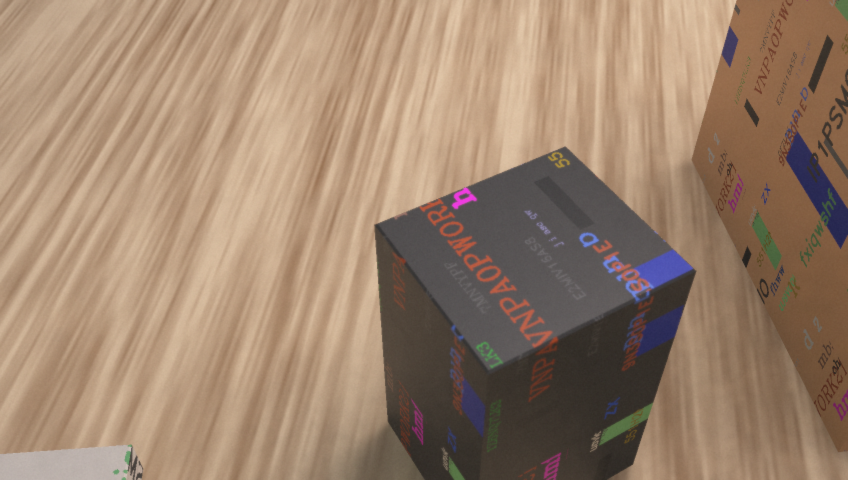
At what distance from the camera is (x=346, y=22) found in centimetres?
57.3

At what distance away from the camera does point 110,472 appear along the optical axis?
1.093ft

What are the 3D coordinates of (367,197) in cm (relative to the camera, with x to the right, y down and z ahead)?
(-2.9, -2.2, 46.2)

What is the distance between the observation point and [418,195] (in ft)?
1.519

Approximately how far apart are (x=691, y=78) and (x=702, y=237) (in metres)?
0.131

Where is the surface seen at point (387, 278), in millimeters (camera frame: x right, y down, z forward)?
(-12, 13, 293)

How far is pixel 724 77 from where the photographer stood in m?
0.428

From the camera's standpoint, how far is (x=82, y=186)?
469mm

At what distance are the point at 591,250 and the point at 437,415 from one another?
0.256 ft

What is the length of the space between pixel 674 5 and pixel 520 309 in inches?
15.44

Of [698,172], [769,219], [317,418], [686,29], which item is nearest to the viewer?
[317,418]

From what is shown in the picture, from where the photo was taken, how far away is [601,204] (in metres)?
0.289

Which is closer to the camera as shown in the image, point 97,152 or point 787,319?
point 787,319

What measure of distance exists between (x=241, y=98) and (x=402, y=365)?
25.8 cm

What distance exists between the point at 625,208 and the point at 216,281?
215 millimetres

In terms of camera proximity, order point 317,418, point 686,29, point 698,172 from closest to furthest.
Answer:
point 317,418
point 698,172
point 686,29

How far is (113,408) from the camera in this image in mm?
376

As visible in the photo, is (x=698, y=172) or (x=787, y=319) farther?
(x=698, y=172)

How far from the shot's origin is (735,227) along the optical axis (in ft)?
1.420

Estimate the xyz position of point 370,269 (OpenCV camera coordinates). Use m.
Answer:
(-0.026, 0.014, 0.428)

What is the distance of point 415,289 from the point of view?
10.71 inches

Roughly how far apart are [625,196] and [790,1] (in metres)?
0.132
